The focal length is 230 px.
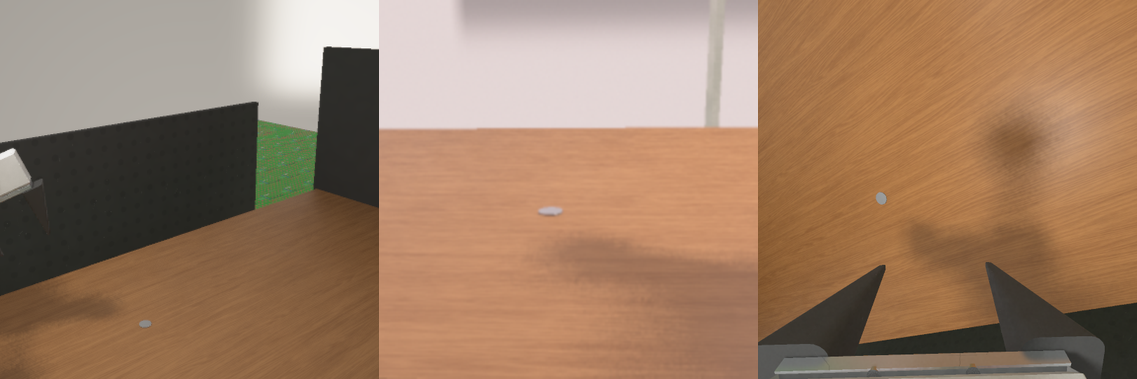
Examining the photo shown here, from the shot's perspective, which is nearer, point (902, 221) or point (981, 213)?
point (981, 213)

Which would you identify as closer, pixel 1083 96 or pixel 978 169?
pixel 1083 96

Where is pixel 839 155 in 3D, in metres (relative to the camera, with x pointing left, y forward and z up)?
(0.181, 0.391, 0.056)

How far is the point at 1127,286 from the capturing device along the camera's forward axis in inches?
10.88

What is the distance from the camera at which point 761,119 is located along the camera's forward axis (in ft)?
1.446

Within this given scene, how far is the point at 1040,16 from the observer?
0.250 metres

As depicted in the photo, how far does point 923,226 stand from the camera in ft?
1.187

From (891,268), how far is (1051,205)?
0.923 ft

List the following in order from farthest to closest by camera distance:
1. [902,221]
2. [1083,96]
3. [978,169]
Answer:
[902,221]
[978,169]
[1083,96]

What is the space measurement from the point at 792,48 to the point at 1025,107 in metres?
0.383

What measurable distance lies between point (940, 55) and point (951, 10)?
5.0cm

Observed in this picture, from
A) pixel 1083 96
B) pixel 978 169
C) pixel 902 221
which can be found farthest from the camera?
pixel 902 221

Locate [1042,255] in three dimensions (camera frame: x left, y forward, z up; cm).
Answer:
(-12.5, 30.5, -8.7)

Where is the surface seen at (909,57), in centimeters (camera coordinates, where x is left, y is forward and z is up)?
(5.1, 31.2, 17.7)

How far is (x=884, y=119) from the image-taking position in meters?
0.346

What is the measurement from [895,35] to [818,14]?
138 mm

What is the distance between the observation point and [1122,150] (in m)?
0.249

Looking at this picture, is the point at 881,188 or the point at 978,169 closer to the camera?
the point at 978,169

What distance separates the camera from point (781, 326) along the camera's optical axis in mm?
573

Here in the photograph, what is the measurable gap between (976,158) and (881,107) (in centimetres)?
16.1

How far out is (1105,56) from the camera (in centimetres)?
23.8

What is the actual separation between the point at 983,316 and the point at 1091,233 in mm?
202

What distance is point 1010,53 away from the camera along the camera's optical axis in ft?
0.879
